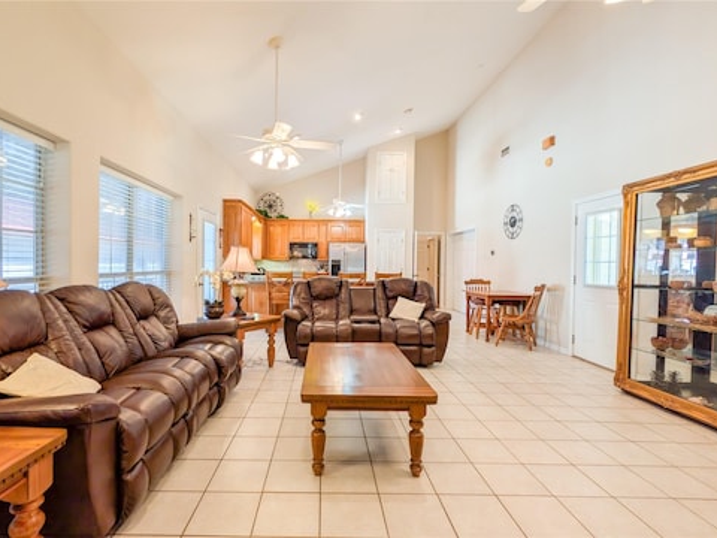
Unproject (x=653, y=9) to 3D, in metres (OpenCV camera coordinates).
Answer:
(2.80, -2.50, 3.86)

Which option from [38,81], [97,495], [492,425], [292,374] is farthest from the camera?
[292,374]

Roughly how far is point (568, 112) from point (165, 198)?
5257 mm

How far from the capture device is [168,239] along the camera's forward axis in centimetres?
440

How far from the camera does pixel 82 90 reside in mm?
2497

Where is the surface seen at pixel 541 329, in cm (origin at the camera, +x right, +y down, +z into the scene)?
(261, 88, 565)

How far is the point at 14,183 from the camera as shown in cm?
213

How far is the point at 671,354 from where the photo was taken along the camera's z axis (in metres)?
3.43

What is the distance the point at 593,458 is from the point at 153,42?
4.46 metres

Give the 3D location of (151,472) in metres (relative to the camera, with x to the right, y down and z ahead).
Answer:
(-1.01, 0.99, 1.66)

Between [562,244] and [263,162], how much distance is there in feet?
13.2

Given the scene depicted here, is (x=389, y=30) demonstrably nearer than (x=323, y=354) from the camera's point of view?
No

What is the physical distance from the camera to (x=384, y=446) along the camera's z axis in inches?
95.4

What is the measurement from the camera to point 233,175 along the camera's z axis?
691cm

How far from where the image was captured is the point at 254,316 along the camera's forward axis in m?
3.99

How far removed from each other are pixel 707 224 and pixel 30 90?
488cm

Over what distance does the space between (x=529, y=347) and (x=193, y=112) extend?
5429 mm

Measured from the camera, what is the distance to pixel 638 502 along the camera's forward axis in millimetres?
2011

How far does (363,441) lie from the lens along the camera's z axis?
97.0 inches

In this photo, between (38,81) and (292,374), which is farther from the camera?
(292,374)

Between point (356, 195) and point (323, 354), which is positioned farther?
point (356, 195)

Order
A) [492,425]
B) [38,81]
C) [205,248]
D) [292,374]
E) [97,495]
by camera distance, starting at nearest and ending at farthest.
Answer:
[97,495]
[38,81]
[492,425]
[292,374]
[205,248]

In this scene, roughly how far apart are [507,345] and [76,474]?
528cm
